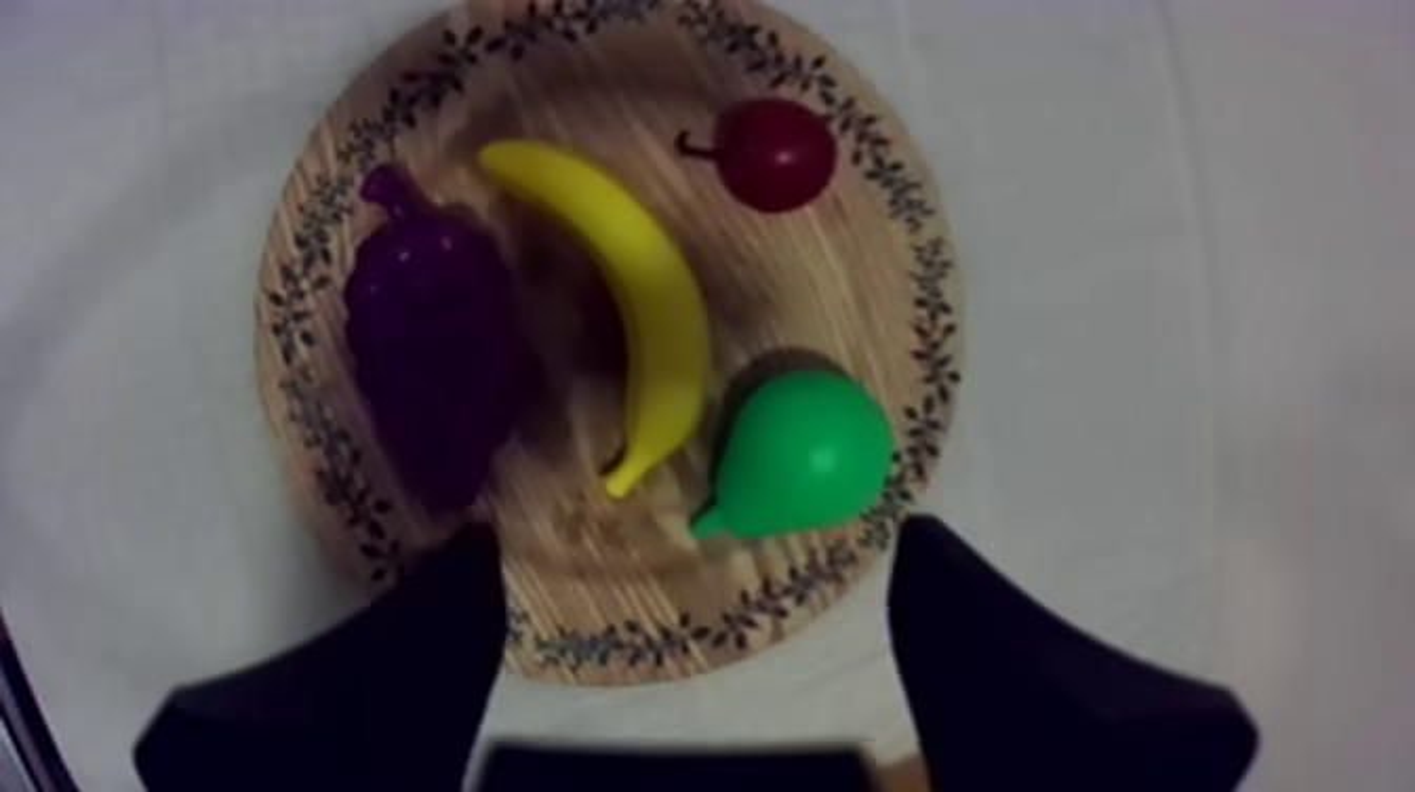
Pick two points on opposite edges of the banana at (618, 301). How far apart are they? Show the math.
Actual size ≈ 12.6 cm
Edge pixels: (558, 146), (675, 449)
Size in pixels = √((675 − 558)² + (449 − 146)²) = 325 px
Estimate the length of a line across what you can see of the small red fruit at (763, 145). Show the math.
Actual size ≈ 4.9 cm
Edge pixels: (725, 114), (819, 191)
Size in pixels = √((819 − 725)² + (191 − 114)²) = 122 px
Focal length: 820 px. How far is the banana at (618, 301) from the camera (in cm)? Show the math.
Depth = focal length × actual size / size in pixels = 820 × 12.6 / 325 = 31.8 cm
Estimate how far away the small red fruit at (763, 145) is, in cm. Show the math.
Depth = focal length × actual size / size in pixels = 820 × 4.9 / 122 = 32.9 cm
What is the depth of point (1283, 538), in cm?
43.9
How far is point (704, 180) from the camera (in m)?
0.34
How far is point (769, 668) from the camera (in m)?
0.38
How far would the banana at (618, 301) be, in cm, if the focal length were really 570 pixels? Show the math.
Depth = focal length × actual size / size in pixels = 570 × 12.6 / 325 = 22.1 cm
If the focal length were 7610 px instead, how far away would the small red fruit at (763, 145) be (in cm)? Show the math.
Depth = focal length × actual size / size in pixels = 7610 × 4.9 / 122 = 305.6 cm
